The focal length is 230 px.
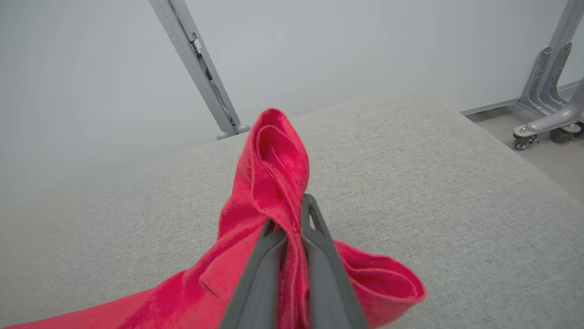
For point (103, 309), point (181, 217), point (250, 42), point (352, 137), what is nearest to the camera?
point (103, 309)

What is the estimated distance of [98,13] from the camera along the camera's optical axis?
470 millimetres

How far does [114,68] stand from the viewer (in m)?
0.547

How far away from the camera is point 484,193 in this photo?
214mm

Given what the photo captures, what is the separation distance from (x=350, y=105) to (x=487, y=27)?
0.563 m

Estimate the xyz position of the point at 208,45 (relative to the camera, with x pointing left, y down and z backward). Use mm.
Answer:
(208, -339, -552)

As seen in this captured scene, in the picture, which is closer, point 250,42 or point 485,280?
point 485,280

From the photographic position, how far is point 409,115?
332 mm

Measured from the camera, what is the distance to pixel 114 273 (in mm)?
239

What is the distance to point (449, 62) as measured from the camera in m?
0.654

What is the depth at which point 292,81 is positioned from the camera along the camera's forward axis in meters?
0.637

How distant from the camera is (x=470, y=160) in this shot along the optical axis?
9.70 inches

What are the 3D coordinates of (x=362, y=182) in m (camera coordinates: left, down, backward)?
(-0.079, 0.000, -0.254)

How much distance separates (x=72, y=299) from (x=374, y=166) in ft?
1.193

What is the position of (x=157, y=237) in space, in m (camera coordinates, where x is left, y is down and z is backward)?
(0.159, 0.065, -0.262)

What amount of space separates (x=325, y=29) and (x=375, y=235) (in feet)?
1.832

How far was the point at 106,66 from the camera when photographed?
0.540m

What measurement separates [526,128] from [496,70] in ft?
0.674

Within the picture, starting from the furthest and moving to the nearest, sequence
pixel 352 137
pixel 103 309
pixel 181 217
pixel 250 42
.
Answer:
pixel 250 42 > pixel 352 137 > pixel 181 217 > pixel 103 309

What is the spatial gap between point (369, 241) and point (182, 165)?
12.51 inches

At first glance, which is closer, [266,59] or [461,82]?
[266,59]

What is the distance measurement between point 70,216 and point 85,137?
432 mm

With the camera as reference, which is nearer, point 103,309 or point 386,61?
point 103,309
